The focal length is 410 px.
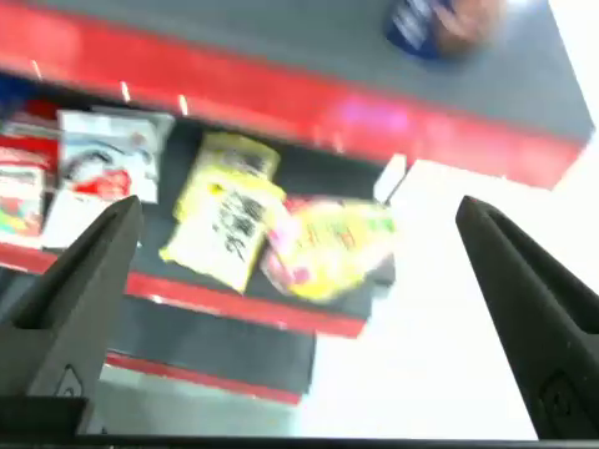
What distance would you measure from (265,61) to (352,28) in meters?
0.081

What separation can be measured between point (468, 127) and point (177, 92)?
189 millimetres

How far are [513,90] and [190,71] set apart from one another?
21.9 cm

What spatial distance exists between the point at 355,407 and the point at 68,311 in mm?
1085

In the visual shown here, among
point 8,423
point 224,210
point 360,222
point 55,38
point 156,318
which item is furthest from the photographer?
point 156,318

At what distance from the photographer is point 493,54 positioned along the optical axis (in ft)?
1.023

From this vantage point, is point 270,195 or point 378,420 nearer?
point 270,195

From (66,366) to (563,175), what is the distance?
0.322 meters

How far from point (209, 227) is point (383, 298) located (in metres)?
0.731

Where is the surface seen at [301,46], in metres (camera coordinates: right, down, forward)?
(0.001, -0.116, 0.269)

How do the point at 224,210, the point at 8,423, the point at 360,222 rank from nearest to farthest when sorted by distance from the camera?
the point at 8,423 → the point at 360,222 → the point at 224,210

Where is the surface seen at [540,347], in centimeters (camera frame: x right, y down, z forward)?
(5.0, 2.6, 8.9)

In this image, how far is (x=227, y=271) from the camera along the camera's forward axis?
618 millimetres

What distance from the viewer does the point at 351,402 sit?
3.455ft

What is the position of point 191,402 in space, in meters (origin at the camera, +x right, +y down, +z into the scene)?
(-0.256, 0.423, 0.957)

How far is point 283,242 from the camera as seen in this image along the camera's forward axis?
540mm

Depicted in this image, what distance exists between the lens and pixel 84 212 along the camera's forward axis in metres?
0.595

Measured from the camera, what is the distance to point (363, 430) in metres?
1.035

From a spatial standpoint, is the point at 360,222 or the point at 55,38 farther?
the point at 360,222

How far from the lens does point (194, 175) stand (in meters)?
0.686

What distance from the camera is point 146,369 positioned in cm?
93.1

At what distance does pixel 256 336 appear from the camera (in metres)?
0.985

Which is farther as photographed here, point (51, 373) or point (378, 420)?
point (378, 420)
